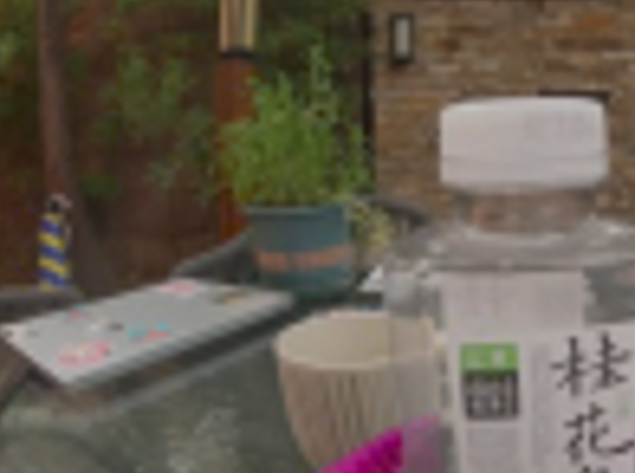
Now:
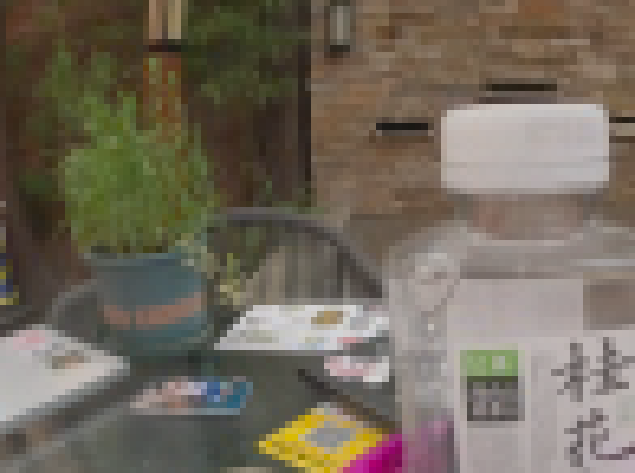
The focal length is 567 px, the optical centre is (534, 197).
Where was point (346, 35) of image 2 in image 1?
[408, 47]
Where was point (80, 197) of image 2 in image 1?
[249, 158]
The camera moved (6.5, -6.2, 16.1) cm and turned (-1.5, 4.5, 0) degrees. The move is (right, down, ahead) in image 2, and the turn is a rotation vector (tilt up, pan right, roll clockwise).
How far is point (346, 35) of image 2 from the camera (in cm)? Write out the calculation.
Match in image 1: (408, 47)
Lens distortion: too large to triangulate
Depth by eye ≈ 310.4 cm
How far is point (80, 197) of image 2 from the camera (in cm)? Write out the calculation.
Match in image 1: (249, 158)
Lens distortion: too large to triangulate
Depth by eye ≈ 43.1 cm
